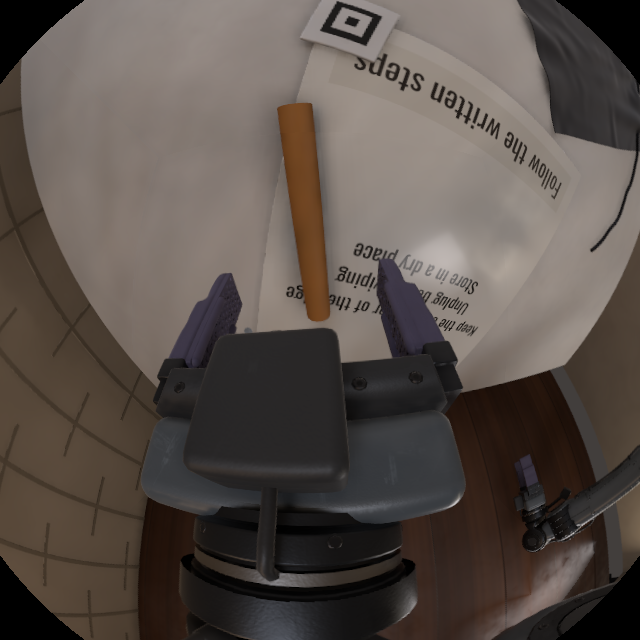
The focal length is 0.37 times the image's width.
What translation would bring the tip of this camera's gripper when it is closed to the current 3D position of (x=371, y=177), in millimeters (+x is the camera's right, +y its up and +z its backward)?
(57, 106, -33)

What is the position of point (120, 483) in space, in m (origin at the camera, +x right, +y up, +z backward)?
(-0.555, -0.455, -0.386)

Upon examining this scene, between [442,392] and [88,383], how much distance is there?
2.311ft

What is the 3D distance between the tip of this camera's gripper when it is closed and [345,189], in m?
0.110

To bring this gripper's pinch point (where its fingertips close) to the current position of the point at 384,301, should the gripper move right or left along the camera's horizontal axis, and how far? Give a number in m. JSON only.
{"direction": "right", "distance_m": 0.048}

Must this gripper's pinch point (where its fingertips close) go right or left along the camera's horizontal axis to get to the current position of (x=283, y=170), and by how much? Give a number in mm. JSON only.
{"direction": "left", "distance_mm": 23}

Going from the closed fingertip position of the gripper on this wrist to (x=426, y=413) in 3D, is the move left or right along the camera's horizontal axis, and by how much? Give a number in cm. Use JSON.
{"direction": "right", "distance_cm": 4.0}

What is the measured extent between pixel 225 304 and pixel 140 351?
14.53 inches

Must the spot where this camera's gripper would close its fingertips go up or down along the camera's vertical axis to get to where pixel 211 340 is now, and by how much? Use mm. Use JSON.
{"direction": "down", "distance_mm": 36}

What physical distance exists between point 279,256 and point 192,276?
115mm

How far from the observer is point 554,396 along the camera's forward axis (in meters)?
0.573

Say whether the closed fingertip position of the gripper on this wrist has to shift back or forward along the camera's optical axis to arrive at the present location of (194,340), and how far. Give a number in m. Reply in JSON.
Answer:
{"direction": "back", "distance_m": 0.053}

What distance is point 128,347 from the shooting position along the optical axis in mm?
356

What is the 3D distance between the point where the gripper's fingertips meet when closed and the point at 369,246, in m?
0.116

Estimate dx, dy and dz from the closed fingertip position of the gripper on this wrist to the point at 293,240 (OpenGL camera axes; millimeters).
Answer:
(-17, 56, -78)

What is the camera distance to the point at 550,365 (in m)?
0.445

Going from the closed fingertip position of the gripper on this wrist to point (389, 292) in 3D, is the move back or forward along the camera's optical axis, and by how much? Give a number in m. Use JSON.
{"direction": "back", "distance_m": 0.037}

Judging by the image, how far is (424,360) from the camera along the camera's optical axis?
0.072 metres

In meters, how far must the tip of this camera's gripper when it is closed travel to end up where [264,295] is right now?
0.137

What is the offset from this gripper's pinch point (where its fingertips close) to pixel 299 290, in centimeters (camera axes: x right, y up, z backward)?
(-1.4, 0.9, -12.1)
